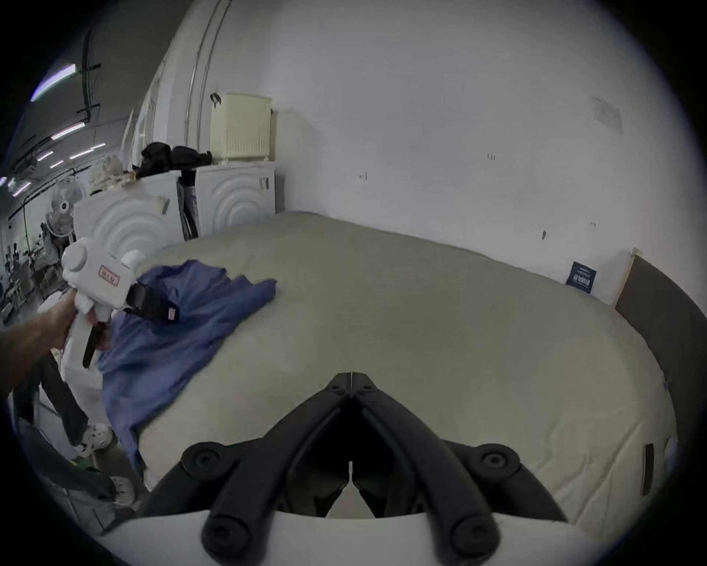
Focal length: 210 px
The spot at x=461, y=414 has a depth from the camera of 219 mm.
The spot at x=344, y=147 has a depth from the camera of 1033 mm.
The spot at x=438, y=272 appears at a camera distance of 612 mm.
Seen from the camera, of the spot at x=505, y=227 and the spot at x=392, y=202 the further one is the spot at x=392, y=202.
